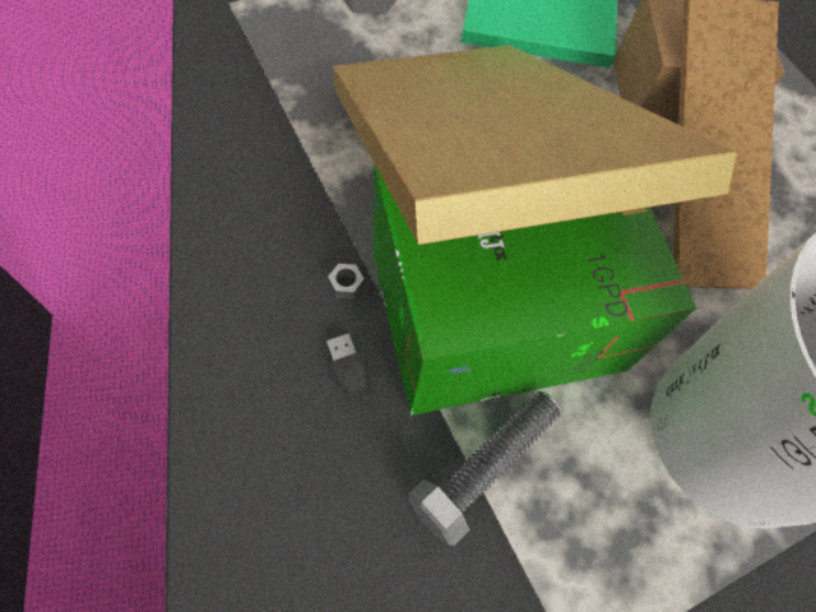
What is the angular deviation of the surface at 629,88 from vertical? 0 degrees.
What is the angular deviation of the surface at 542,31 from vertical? 90 degrees.
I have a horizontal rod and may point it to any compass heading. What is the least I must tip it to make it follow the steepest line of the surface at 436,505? 1 degree.
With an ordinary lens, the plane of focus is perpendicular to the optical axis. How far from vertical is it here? 64 degrees.
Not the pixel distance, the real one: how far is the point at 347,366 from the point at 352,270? 5.4 cm.
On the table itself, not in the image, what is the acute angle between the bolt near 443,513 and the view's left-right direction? 43 degrees.
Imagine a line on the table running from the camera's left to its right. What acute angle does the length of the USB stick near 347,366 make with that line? 69 degrees.
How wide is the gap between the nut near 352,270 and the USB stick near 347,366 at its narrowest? 2.3 cm.
